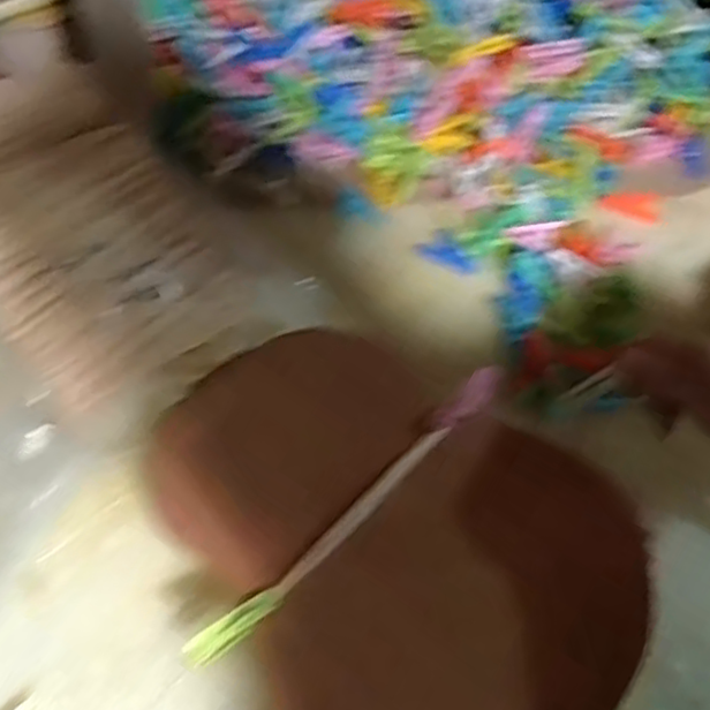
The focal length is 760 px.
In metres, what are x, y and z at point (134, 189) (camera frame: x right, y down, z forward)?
(-0.180, -0.135, 0.615)

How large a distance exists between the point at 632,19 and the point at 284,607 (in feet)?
2.120

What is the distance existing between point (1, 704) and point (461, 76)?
65.0 centimetres

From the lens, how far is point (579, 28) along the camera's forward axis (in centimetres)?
75.4

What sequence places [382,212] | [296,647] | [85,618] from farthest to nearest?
[382,212]
[85,618]
[296,647]

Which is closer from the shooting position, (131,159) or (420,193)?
(131,159)

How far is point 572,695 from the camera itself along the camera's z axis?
422mm

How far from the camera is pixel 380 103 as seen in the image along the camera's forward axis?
0.765 m

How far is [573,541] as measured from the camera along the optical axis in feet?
1.518

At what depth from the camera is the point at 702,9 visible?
74.6cm

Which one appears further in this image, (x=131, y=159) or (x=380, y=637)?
(x=131, y=159)

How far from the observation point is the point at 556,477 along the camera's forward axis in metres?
0.481

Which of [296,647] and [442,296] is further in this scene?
[442,296]

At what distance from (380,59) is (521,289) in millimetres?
276

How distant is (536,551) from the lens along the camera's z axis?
18.07 inches

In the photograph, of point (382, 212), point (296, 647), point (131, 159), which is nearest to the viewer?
point (296, 647)

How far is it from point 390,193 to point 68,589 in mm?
444

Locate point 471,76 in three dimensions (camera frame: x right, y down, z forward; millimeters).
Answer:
(114, -272, 740)

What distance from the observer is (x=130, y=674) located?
48.9cm

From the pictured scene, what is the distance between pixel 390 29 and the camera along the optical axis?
756 mm

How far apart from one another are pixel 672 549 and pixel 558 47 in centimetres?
48.9

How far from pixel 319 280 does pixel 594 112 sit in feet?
1.125

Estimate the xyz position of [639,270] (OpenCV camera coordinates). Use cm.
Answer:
(25.9, -7.7, 68.9)
